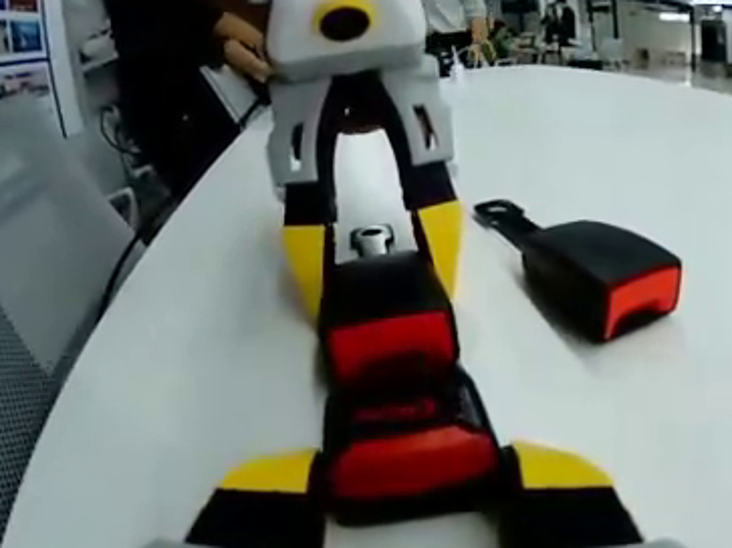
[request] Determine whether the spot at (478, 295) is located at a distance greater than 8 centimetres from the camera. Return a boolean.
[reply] true
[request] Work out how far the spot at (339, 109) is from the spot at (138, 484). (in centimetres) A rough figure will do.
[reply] 21 centimetres or so.
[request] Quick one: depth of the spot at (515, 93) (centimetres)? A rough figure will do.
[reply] It's 80 centimetres away.
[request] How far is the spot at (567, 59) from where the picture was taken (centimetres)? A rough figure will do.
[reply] Around 481 centimetres.
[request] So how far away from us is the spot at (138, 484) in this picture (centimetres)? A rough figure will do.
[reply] It's about 13 centimetres away.
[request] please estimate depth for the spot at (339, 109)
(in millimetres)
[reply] Around 222 millimetres.
